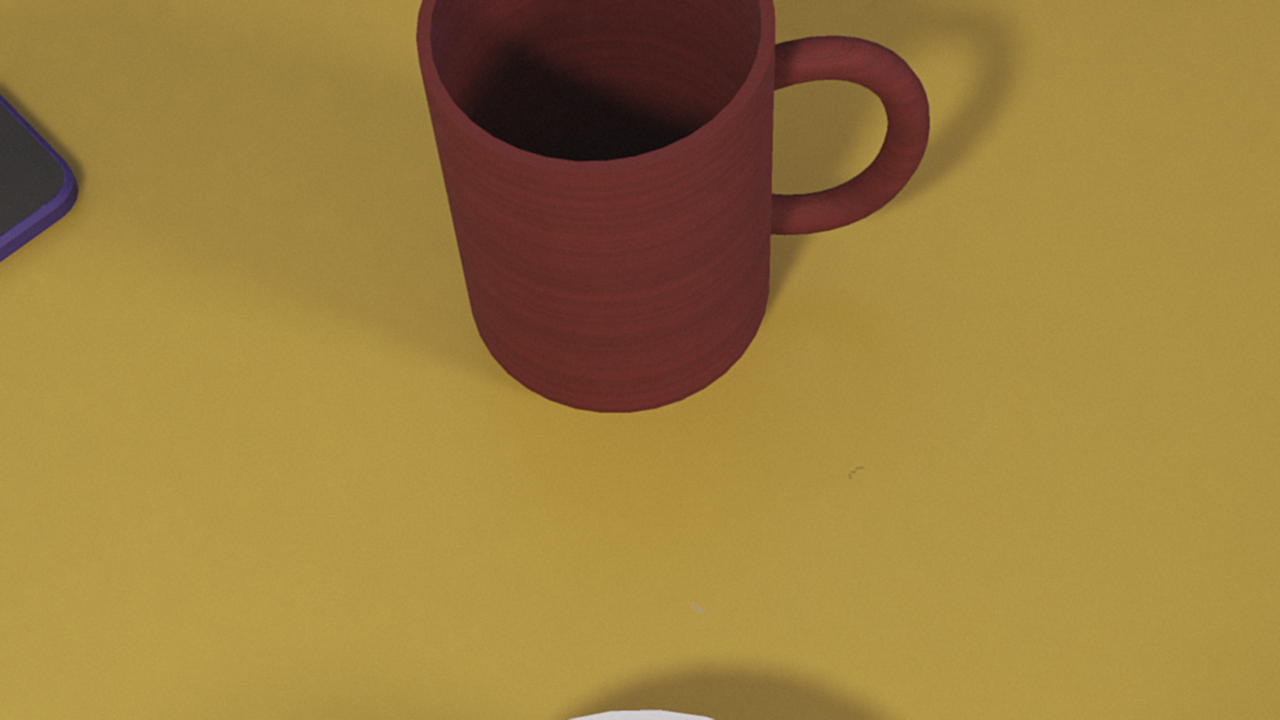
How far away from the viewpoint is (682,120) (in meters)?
0.543

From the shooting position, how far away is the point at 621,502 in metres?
0.520

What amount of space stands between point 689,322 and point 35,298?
0.575 feet

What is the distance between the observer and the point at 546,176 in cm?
44.4

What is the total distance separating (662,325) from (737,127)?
0.064 m

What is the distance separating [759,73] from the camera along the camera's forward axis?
0.452 m

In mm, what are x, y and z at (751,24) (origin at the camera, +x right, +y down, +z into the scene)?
(25, -74, 477)

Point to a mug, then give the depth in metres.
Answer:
(647, 230), 0.462 metres

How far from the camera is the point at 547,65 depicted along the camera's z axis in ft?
1.721

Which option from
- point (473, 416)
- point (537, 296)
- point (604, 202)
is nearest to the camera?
point (604, 202)

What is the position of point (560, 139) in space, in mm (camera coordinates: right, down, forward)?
(-20, -56, 552)

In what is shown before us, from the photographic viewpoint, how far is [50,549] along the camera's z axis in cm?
52.0

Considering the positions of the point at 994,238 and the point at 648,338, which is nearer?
the point at 648,338

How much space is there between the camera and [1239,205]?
0.555 m

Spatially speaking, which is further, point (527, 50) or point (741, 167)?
point (527, 50)

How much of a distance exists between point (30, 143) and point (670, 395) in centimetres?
18.5

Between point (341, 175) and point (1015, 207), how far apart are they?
17.7 cm

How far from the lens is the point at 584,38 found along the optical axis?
1.706 feet
